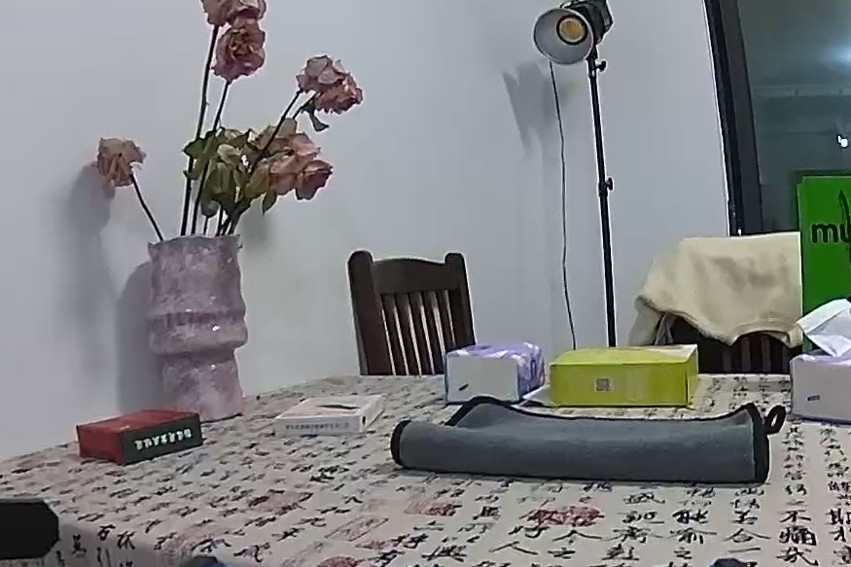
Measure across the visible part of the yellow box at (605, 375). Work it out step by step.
Actual span: about 17.5 cm
Endpoints: (549, 375), (697, 375)
Span in the image = 697 - 549 = 148 px
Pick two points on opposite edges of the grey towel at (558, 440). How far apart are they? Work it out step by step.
Actual span: about 29.6 cm
Endpoints: (392, 437), (768, 445)
Span in the image = sqrt((768 - 392)^2 + (445 - 437)^2) = 376 px
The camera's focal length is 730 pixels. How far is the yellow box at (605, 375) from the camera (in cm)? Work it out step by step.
Depth = focal length * actual span / span in the image = 730 * 17.5 / 148 = 86.3 cm
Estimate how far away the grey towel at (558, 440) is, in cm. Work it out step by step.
Depth = focal length * actual span / span in the image = 730 * 29.6 / 376 = 57.5 cm
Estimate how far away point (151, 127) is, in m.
0.923
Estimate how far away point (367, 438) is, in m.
0.741
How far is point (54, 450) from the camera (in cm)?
75.0
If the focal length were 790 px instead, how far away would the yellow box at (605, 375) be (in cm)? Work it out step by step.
Depth = focal length * actual span / span in the image = 790 * 17.5 / 148 = 93.4 cm
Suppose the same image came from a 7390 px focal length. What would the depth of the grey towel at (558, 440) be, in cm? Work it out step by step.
Depth = focal length * actual span / span in the image = 7390 * 29.6 / 376 = 581.8 cm
